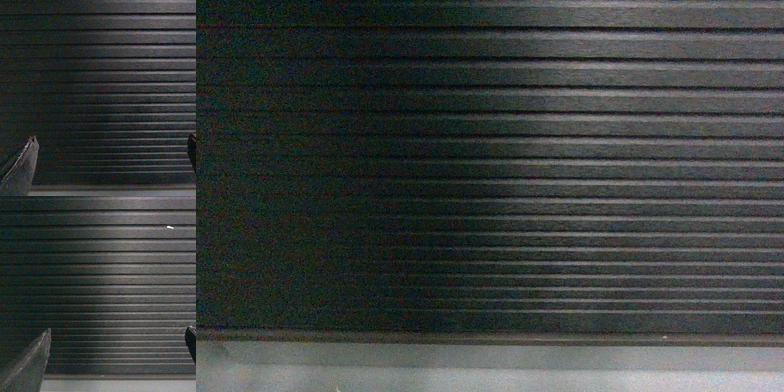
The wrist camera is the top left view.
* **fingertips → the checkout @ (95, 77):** 0.237 metres
